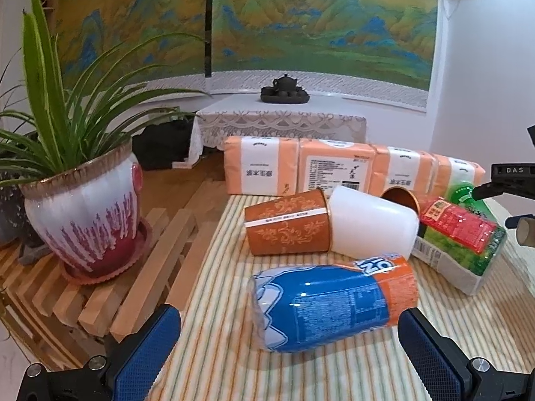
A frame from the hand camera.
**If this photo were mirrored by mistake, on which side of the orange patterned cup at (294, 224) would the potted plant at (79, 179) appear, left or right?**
Right

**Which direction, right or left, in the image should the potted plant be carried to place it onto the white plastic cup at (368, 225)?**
Right

